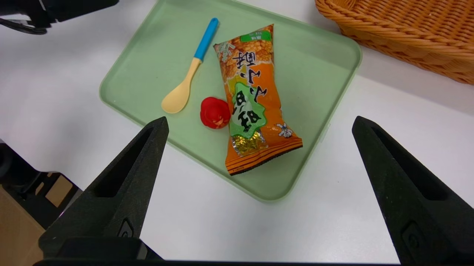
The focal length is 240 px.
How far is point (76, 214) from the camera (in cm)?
6.6
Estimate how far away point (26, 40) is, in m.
0.539
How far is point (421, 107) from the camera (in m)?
0.314
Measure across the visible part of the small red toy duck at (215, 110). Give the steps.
Real span ≈ 4.7 cm
Endpoints: (213, 128), (217, 98)
Span in the image = √((217 - 213)² + (128 - 98)²) = 30 px
